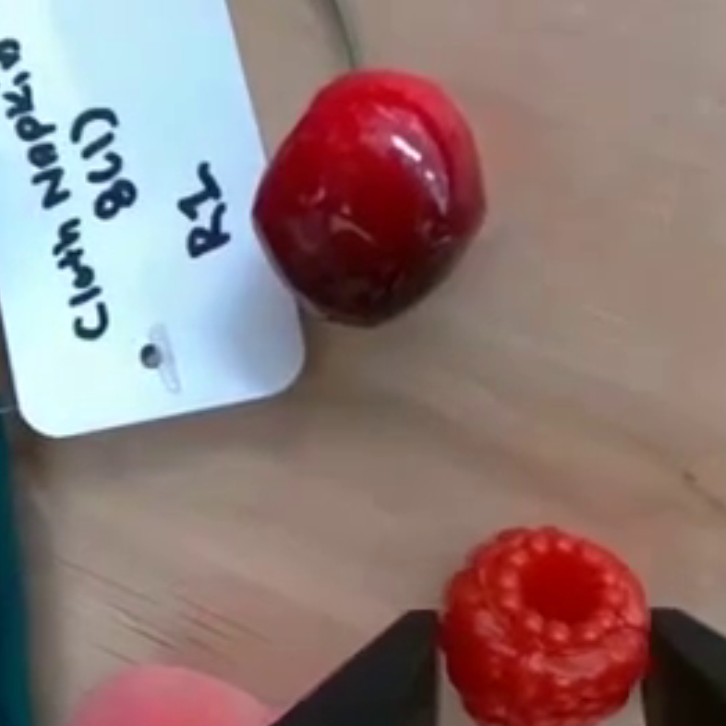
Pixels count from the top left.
If the red berry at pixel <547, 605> were slid straight up to the top edge of the photo, would it still be in the left half?
[1] no
[2] yes
Answer: [1]
To keep a tool well away from the red berry, on which side of the white tag at pixel <153, 328> should it wait, left or right in the image?
[1] right
[2] left
Answer: [2]
